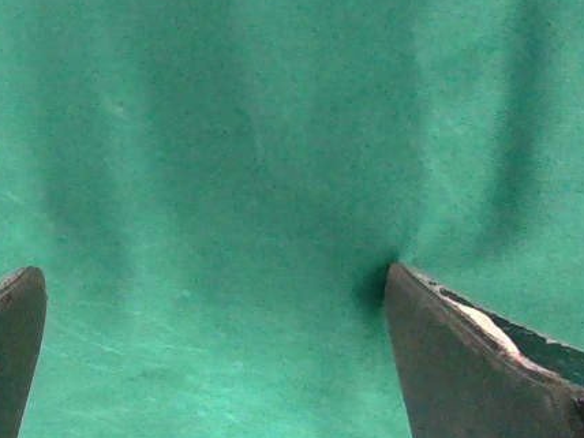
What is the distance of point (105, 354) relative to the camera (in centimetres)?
17.3

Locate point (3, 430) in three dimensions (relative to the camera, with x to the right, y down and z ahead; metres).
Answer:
(-0.059, 0.043, 0.114)

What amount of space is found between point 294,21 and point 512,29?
0.046 metres

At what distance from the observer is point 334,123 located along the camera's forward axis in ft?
0.461

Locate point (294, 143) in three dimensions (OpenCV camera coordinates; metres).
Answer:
(0.000, -0.018, 0.143)

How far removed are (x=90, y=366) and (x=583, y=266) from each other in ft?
0.449

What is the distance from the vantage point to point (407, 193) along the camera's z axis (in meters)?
0.145

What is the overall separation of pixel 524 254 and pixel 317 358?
6.0cm

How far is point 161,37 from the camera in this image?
136 millimetres

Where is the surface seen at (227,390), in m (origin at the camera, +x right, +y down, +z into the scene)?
(-0.019, 0.050, 0.174)

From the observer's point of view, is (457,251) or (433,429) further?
(457,251)

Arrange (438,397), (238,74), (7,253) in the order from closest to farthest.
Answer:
(438,397) → (238,74) → (7,253)

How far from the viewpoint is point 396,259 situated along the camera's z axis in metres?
0.153

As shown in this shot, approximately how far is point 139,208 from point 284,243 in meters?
0.039

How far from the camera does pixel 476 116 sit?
0.137 m

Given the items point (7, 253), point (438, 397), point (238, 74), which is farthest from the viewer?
point (7, 253)

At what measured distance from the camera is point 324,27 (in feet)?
0.433

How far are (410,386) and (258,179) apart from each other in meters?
0.059

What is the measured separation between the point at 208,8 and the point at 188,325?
0.086 meters

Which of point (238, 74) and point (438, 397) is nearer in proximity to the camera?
point (438, 397)

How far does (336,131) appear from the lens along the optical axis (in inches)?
5.55

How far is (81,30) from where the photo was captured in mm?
136

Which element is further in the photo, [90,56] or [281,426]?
[281,426]
